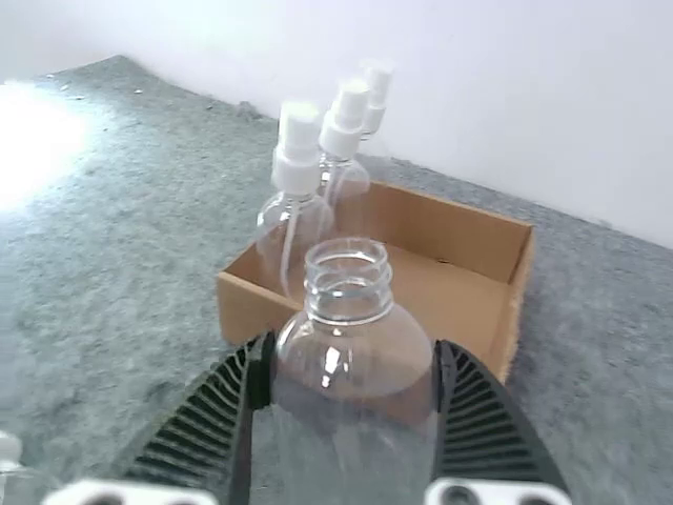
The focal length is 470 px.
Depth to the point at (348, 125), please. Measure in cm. Estimated at 26.8 centimetres.
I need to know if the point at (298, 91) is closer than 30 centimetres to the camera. nope
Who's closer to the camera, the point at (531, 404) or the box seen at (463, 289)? The point at (531, 404), it seems.
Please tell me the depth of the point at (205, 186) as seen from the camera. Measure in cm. That's 46.3 centimetres.
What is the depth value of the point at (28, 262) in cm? Somewhere near 35.2 centimetres.
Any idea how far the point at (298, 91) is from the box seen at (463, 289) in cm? It comes to 35.2 centimetres.
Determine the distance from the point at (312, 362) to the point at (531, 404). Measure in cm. Looks like 22.3 centimetres.
